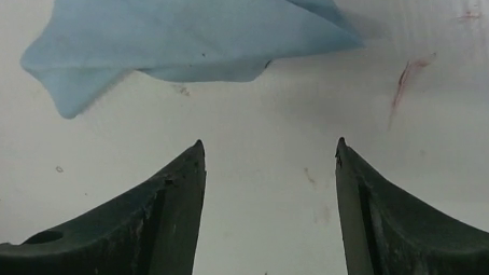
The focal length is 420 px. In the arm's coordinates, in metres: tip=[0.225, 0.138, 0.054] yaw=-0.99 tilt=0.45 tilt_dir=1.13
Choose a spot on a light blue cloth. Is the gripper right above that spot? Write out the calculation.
Light blue cloth: at (161, 11)
Going straight down, the gripper lands at: (296, 102)
Gap right in the image ≈ -0.058 m
Gap up in the image ≈ 0.037 m
Image right, in the arm's axes = (cos(yaw), sin(yaw)) = (cos(-0.99), sin(-0.99)) = (0.549, -0.836)
Image up, in the arm's axes = (-sin(yaw), cos(yaw)) = (0.836, 0.549)
Move = gap right * image right + gap up * image up = -0.058 * (0.549, -0.836) + 0.037 * (0.836, 0.549) = (-0.001, 0.069) m
Goal = tip + move = (0.225, 0.138) + (-0.001, 0.069) = (0.224, 0.207) m
Distance to move = sqrt((-0.001)^2 + 0.069^2) = 0.069 m
Lined up (within 0.02 m)? 0.069 >= 0.02, so no
